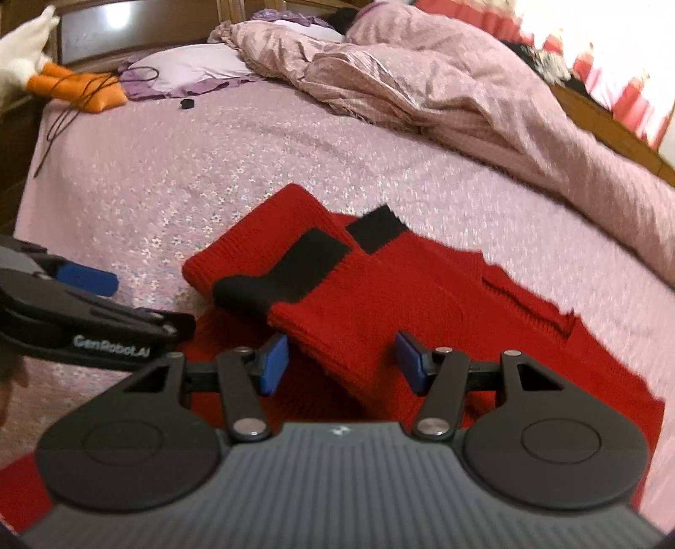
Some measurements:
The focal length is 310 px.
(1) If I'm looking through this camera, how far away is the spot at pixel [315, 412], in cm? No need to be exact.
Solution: Approx. 15 cm
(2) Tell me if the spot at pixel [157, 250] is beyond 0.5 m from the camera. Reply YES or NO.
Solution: NO
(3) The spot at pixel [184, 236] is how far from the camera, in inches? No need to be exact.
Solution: Approx. 11 in
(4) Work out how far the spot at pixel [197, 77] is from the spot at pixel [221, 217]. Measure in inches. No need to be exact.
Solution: Approx. 24 in
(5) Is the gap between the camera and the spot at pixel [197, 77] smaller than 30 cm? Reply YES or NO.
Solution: NO
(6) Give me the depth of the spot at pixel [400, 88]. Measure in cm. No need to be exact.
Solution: Approx. 60 cm
